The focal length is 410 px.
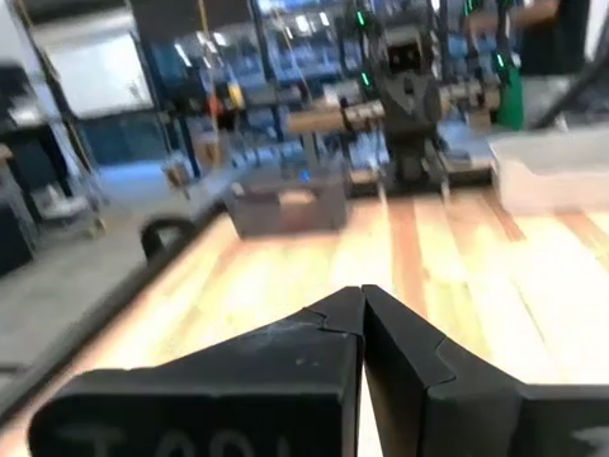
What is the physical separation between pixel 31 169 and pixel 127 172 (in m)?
1.122

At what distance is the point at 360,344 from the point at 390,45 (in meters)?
0.525

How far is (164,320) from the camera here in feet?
1.572

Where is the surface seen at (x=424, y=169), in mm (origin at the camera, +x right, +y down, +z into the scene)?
(212, -104, 718)

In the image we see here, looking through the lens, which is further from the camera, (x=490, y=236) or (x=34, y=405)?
(x=490, y=236)

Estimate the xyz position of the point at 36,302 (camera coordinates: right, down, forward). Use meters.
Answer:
(-1.703, 0.472, 2.653)

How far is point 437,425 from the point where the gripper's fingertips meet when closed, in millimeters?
57

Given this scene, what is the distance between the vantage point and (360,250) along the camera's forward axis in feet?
1.820

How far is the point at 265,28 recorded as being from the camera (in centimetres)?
406.7

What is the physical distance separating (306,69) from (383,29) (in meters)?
3.825

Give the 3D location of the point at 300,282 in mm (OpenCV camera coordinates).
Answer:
(-5, 66, 505)

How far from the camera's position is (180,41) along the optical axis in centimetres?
421.9

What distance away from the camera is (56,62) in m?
4.319

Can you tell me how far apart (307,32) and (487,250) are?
13.191 ft

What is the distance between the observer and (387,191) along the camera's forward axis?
0.725 m

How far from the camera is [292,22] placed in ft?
13.114

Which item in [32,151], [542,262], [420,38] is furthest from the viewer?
[32,151]

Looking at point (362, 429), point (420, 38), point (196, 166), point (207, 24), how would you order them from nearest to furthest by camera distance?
point (362, 429)
point (420, 38)
point (207, 24)
point (196, 166)

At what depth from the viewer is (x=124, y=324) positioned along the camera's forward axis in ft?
1.595

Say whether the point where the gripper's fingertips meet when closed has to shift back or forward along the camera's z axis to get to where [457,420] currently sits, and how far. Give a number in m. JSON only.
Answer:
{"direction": "back", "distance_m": 0.063}

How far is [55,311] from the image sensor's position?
2486 mm

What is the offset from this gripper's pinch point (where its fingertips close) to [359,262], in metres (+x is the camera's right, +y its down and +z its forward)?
(0.057, 0.023, 0.419)

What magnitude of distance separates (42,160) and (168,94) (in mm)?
1367

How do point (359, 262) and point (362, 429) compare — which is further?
point (359, 262)

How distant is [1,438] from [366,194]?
590 mm

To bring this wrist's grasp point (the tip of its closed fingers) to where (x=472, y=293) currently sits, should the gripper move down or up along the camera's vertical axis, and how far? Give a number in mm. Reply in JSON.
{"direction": "down", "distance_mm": 47}
